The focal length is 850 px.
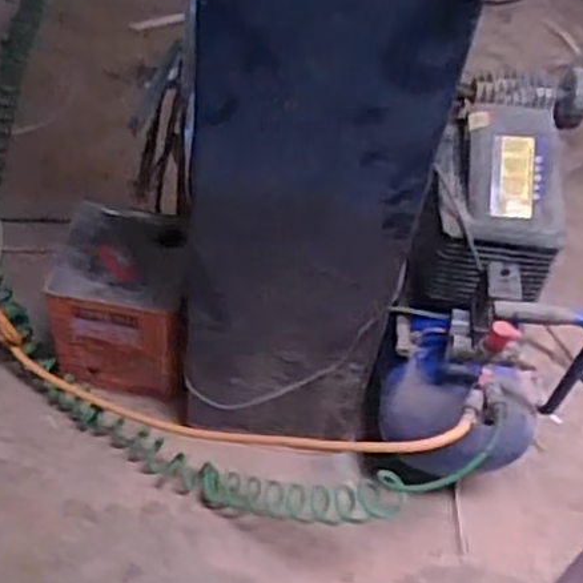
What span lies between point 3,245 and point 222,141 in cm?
94.1

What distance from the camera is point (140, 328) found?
4.816 feet

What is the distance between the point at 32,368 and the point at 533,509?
94.7 centimetres

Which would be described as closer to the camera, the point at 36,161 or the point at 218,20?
the point at 218,20

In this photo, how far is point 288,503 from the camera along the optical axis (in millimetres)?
1429

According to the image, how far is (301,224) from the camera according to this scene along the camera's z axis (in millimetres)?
1176

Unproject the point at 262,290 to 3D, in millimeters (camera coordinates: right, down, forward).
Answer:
(-44, 0, 1290)

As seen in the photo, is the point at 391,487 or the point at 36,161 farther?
the point at 36,161

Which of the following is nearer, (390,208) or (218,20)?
(218,20)

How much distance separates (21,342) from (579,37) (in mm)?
1845

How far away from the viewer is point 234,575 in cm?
140.4

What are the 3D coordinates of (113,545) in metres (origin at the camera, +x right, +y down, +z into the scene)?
(-0.304, 0.438, 1.419)

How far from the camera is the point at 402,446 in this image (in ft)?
3.938

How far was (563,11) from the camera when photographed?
270.9 centimetres

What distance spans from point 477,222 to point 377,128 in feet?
1.075

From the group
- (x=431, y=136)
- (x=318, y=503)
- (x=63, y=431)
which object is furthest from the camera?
(x=63, y=431)

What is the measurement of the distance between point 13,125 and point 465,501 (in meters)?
1.379

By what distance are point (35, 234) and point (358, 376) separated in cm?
84.7

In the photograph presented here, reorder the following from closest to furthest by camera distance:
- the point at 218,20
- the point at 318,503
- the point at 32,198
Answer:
1. the point at 218,20
2. the point at 318,503
3. the point at 32,198

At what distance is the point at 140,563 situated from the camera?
4.601 feet

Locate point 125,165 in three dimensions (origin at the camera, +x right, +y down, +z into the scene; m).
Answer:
(-0.396, -0.299, 2.040)

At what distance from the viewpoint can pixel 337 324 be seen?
133.9cm

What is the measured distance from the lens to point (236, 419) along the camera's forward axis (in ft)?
4.849
